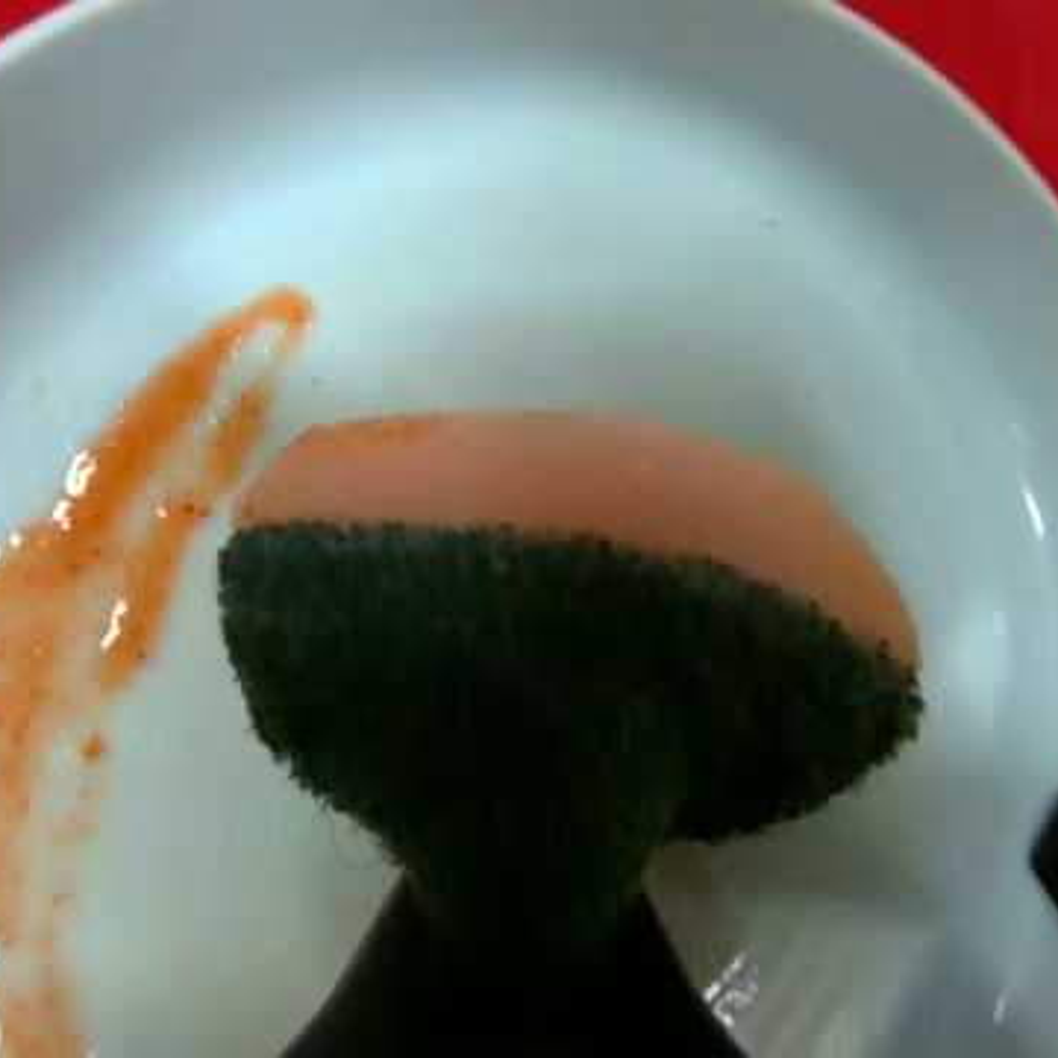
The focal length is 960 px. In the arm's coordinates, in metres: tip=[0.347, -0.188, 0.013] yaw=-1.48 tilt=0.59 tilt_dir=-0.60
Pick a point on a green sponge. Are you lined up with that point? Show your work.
Green sponge: at (506, 736)
Going straight down, the gripper lands at: (452, 814)
Offset right in the picture ≈ -0.011 m (measured parallel to the ground, though from here the point appears right of the landing spot)
Offset up in the picture ≈ 0.020 m
Picture right, in the arm's axes = (cos(yaw), sin(yaw)) = (cos(-1.48), sin(-1.48)) = (0.091, -0.996)
Picture up, in the arm's axes = (-sin(yaw), cos(yaw)) = (0.996, 0.091)
Move = offset right × picture right + offset up × picture up = -0.011 × (0.091, -0.996) + 0.020 × (0.996, 0.091) = (0.019, 0.013) m
Target = tip + move = (0.347, -0.188) + (0.019, 0.013) = (0.366, -0.175) m
Length of the move = √(0.019² + 0.013²) = 0.023 m
Lined up (within 0.02 m)? 0.023 ≥ 0.02, so no
